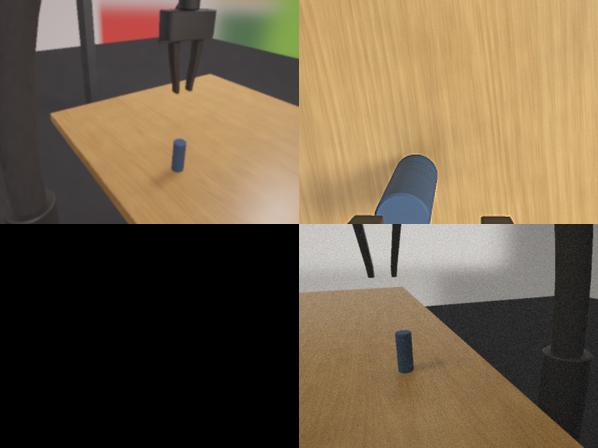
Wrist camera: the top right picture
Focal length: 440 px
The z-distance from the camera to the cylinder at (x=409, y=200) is 22.2 centimetres.
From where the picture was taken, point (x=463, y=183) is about 29.8 centimetres away.
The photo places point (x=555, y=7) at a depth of 27.7 centimetres.
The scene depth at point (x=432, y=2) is 27.8 centimetres.
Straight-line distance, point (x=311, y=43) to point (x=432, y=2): 8.2 centimetres.
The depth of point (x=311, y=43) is 28.5 centimetres.
